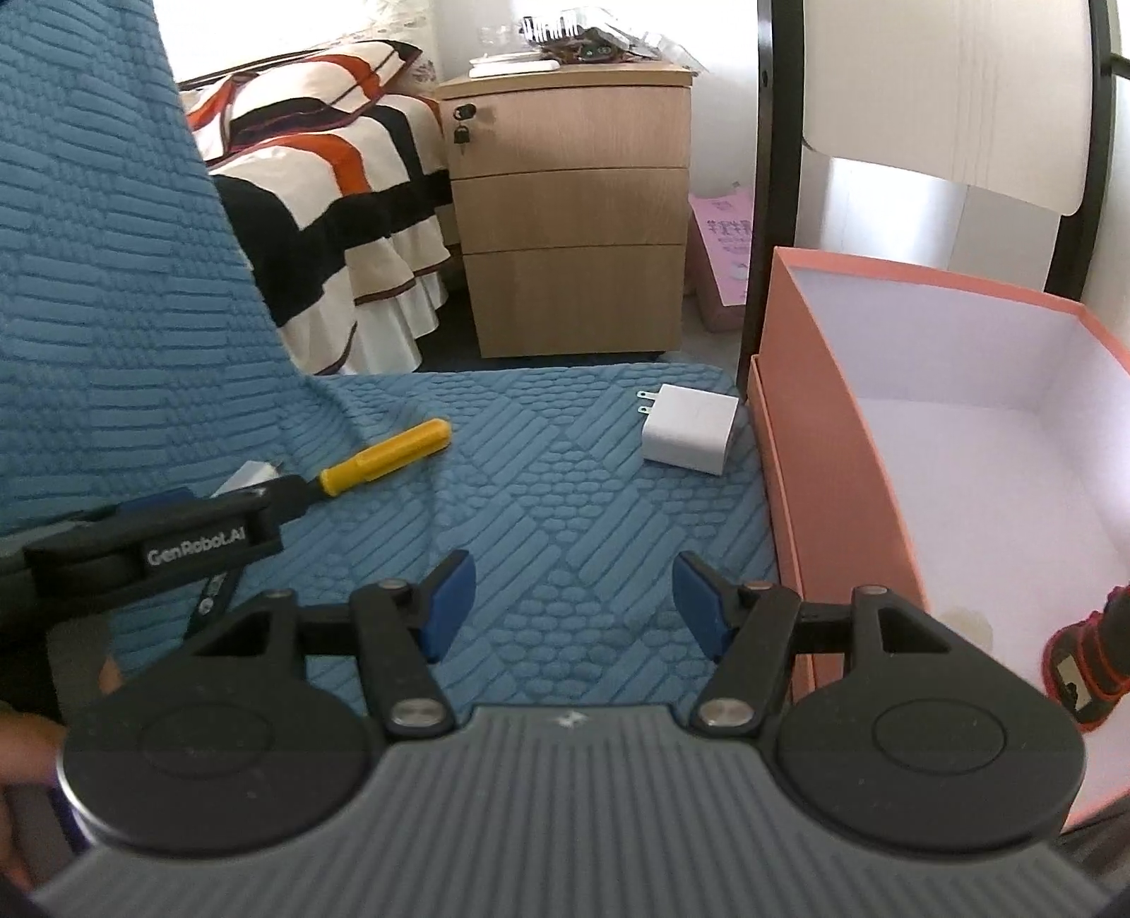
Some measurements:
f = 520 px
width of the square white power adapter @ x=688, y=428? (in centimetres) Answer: 5.5 cm.
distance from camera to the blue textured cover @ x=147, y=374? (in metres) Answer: 0.260 m.
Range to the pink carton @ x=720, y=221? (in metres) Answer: 1.131 m.
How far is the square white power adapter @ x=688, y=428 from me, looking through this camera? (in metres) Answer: 0.317 m.
